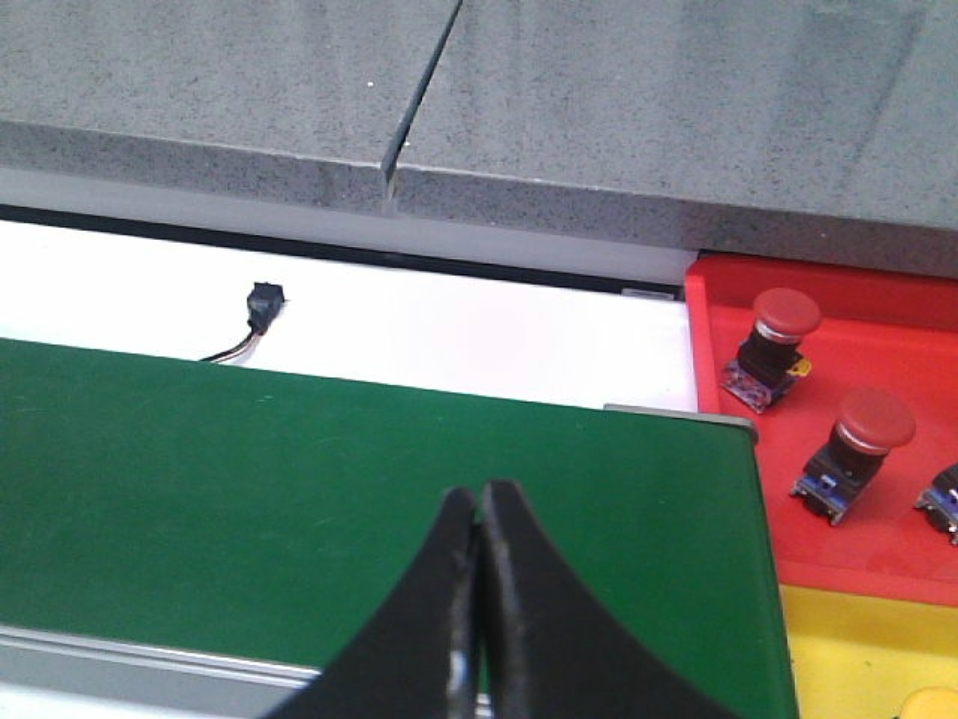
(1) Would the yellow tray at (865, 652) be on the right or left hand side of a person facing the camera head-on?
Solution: Left.
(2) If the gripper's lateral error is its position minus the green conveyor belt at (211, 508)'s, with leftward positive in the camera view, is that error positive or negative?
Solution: Negative.
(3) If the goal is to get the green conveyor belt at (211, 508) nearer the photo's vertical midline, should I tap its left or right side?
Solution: Left.
